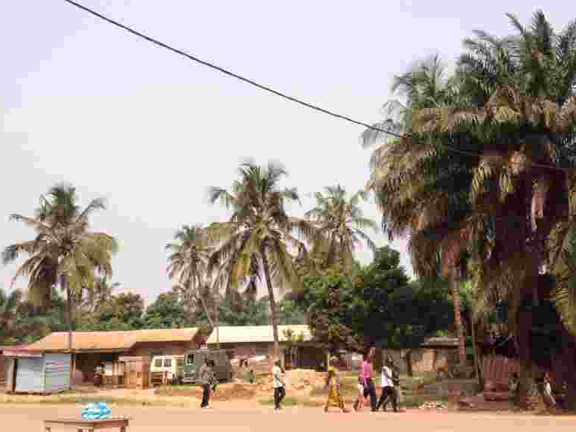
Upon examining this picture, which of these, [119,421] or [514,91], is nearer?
[119,421]

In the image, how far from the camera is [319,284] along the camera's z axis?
1545 inches

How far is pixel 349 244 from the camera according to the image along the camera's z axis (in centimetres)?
4577

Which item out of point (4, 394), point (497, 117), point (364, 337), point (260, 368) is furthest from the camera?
point (260, 368)

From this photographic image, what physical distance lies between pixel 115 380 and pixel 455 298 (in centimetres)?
1987

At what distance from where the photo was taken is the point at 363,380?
1918cm

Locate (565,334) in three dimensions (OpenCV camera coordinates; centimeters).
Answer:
(866, 371, 2092)

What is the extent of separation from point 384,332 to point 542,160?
59.0ft

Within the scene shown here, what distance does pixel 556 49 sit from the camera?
68.5 ft

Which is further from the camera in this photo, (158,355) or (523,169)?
(158,355)

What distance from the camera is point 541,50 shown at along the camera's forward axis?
823 inches

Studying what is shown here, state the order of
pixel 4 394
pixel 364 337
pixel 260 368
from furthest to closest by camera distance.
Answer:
pixel 260 368
pixel 364 337
pixel 4 394

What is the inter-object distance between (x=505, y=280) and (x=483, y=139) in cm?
429

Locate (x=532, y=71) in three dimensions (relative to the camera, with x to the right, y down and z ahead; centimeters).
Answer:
(744, -439, 2039)

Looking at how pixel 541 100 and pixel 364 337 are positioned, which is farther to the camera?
pixel 364 337

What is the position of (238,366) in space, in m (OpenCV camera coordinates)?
(-3.50, 10.56, 46.87)

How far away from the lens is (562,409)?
19.8 meters

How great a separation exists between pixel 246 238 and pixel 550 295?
16.3 metres

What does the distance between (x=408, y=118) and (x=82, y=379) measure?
2904 centimetres

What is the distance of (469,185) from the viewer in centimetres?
2139

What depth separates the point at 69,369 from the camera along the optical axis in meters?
32.9

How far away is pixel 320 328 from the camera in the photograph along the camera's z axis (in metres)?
38.7

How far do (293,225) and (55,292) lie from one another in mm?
24612
